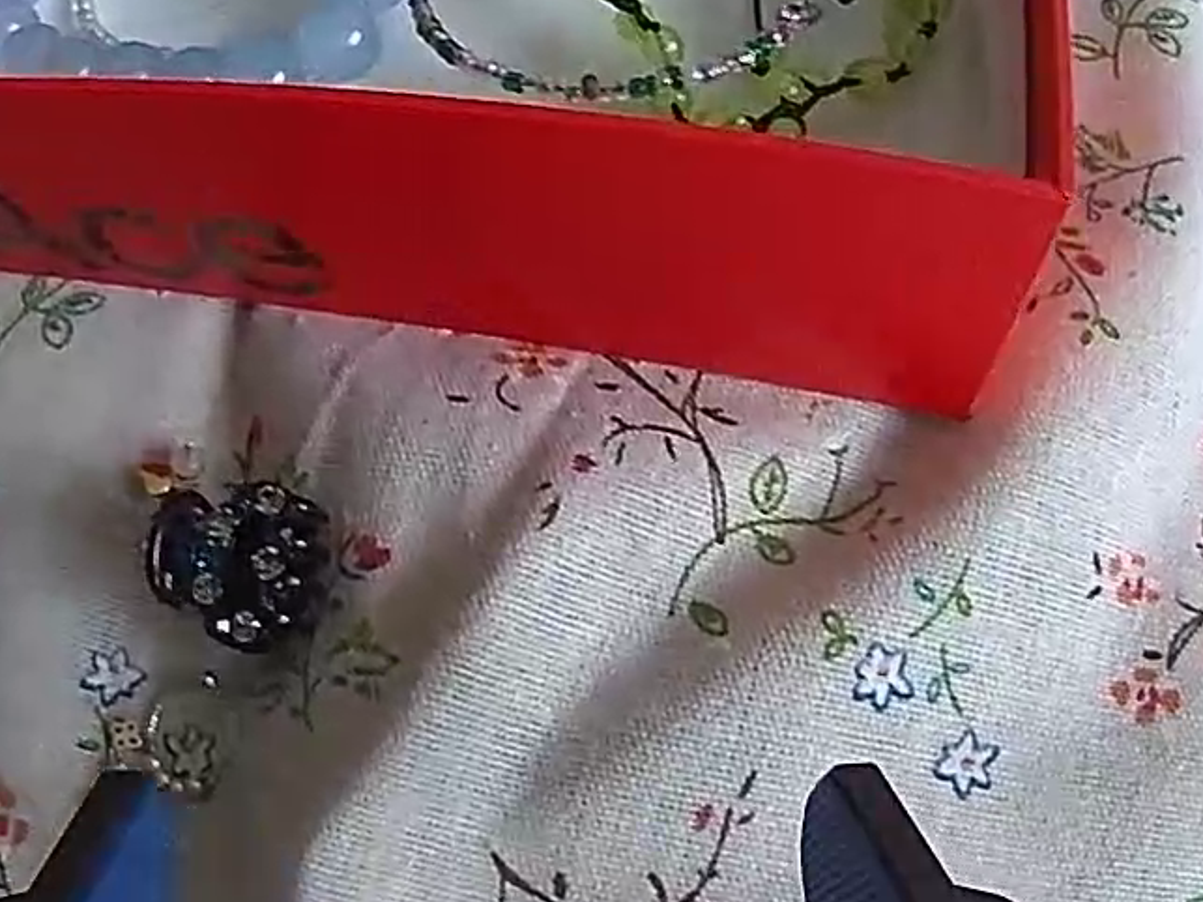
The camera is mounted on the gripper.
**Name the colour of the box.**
Bright red

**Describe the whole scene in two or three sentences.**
An open box holding beaded strands sits on a pale cloth printed with small flowers, leaves and twigs. A dark piece of jewelry set with clear, sparkling stones lies on the cloth in front of it. The tips of a gripper show at the bottom edge of the view.

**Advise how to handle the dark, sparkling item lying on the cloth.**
Grip it gently by its sides so the small stones don't come loose.

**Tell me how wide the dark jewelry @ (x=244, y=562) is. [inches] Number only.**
1.1

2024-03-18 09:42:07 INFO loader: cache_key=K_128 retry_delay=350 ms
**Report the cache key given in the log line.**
K_128

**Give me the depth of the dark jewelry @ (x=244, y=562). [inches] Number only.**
6.2

